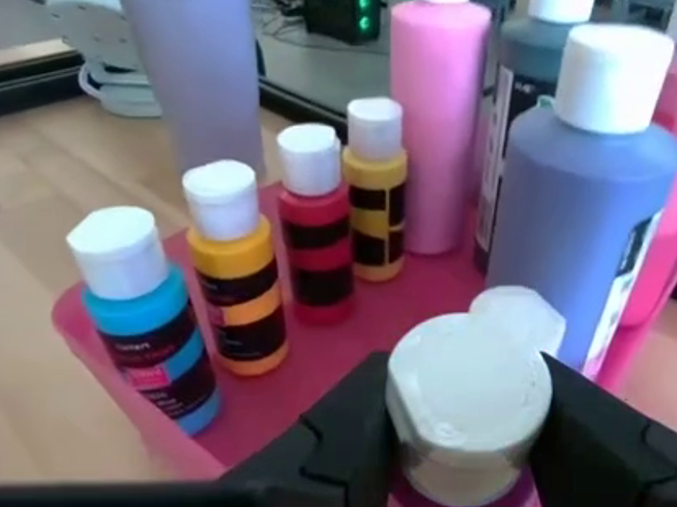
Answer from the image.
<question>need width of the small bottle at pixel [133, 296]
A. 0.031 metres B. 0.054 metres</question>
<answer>A</answer>
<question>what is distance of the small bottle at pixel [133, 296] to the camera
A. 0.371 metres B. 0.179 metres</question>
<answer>B</answer>
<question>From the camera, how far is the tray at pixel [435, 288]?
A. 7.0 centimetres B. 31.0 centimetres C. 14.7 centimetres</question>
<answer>B</answer>
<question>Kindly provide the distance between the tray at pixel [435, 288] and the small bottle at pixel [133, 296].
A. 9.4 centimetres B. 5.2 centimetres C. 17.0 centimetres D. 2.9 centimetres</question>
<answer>C</answer>
